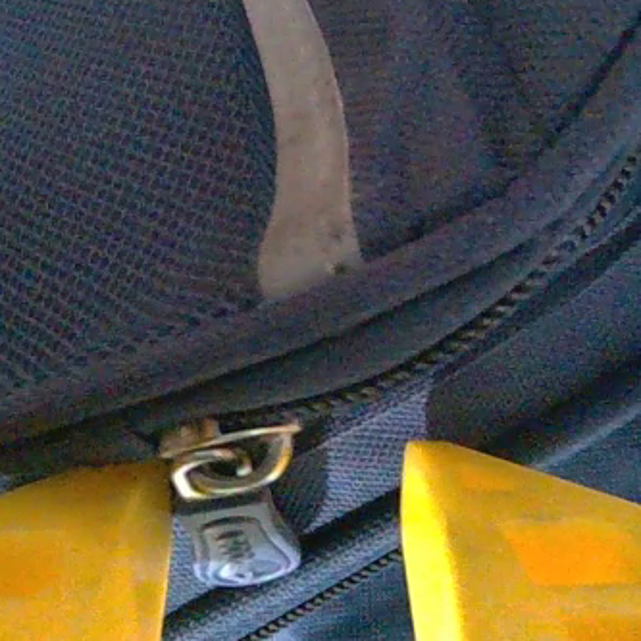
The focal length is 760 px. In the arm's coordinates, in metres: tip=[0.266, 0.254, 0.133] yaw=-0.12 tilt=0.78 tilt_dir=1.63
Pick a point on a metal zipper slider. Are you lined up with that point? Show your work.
Metal zipper slider: at (222, 472)
Going straight down, the gripper lands at: (283, 490)
Offset right in the picture ~ -0.005 m
Offset up in the picture ~ 0.002 m
Picture right, in the arm's axes = (cos(yaw), sin(yaw)) = (cos(-0.12), sin(-0.12)) = (0.993, -0.120)
Picture up, in the arm's axes = (-sin(yaw), cos(yaw)) = (0.120, 0.993)
Move = offset right * picture right + offset up * picture up = -0.005 * (0.993, -0.120) + 0.002 * (0.120, 0.993) = (-0.005, 0.003) m
Target = tip + move = (0.266, 0.254) + (-0.005, 0.003) = (0.261, 0.257) m
Distance to move = sqrt((-0.005)**2 + 0.003**2) = 0.006 m
Lined up (within 0.02 m)? 0.006 < 0.02, so yes
